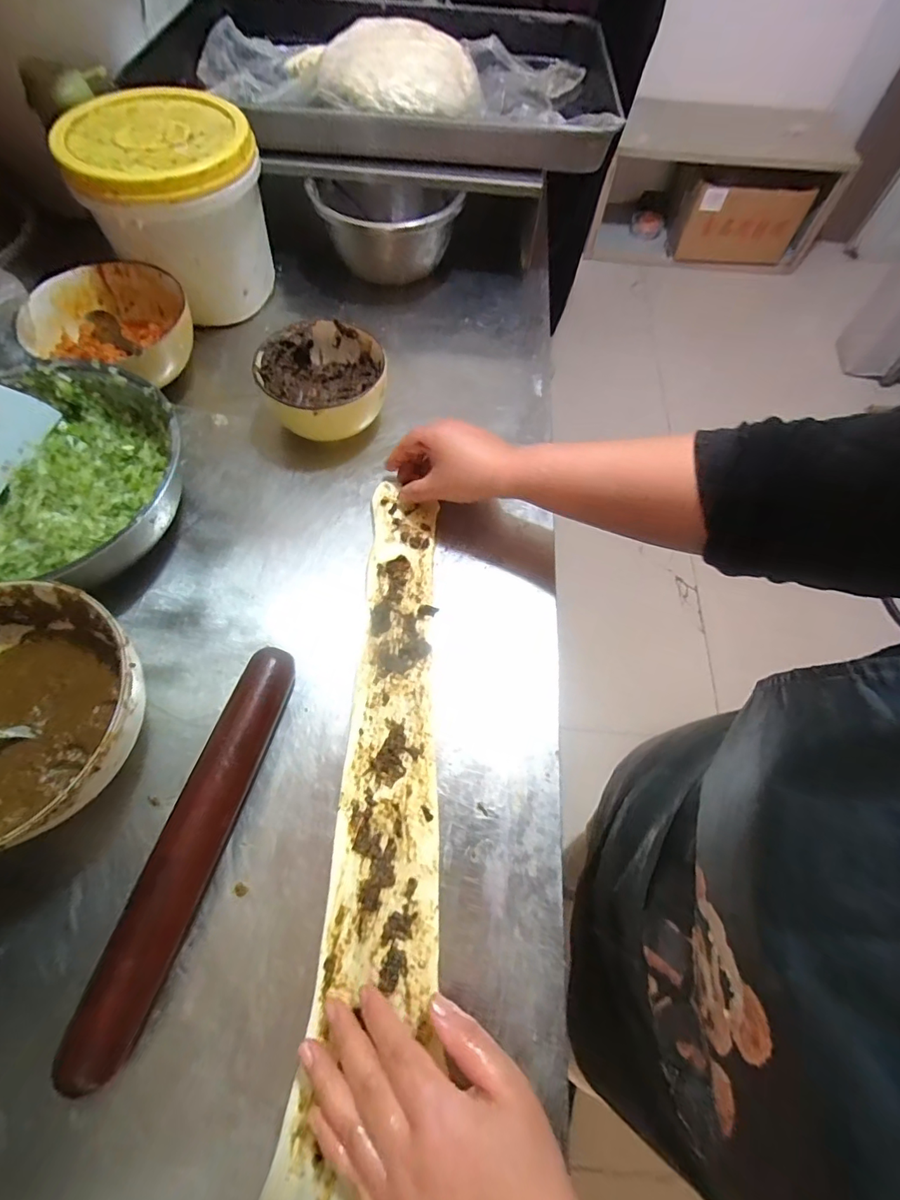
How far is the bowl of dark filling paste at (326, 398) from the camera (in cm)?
50.3
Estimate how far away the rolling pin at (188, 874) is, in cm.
33.6
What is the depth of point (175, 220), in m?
0.468
